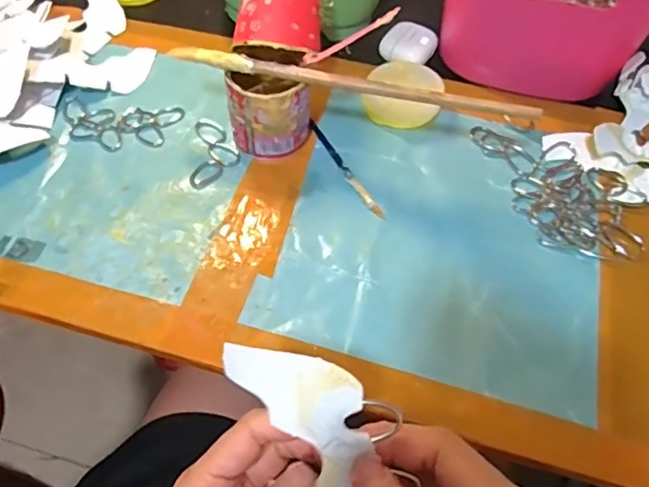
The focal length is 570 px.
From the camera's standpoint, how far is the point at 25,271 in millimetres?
409

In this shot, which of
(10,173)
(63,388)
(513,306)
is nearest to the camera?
(513,306)

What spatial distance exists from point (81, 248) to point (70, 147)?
107 mm

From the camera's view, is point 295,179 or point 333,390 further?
point 295,179

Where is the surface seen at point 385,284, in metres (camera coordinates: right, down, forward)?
(0.043, 0.029, 0.409)

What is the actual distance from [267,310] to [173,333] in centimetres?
6.6

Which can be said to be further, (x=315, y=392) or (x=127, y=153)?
(x=127, y=153)

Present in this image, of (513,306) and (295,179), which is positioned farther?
(295,179)

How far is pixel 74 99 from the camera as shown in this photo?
49.2cm

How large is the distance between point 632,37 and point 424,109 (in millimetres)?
166

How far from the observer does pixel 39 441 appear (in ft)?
3.53

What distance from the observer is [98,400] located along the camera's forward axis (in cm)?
110.3

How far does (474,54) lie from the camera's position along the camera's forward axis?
0.50 metres

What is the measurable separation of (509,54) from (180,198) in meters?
0.30

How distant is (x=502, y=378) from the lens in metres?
0.38

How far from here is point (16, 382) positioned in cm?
113.3

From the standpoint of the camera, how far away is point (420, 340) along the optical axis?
15.20 inches

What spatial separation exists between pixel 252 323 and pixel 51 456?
0.88 meters

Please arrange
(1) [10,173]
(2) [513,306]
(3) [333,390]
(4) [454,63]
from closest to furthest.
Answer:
(3) [333,390], (2) [513,306], (1) [10,173], (4) [454,63]

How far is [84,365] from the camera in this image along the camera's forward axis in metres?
1.13

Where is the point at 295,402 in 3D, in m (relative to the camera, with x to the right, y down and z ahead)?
(-0.013, 0.070, 0.252)

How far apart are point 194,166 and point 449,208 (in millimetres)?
205

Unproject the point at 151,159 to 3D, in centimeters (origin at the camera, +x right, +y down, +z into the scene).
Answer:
(-14.3, -6.9, 46.5)
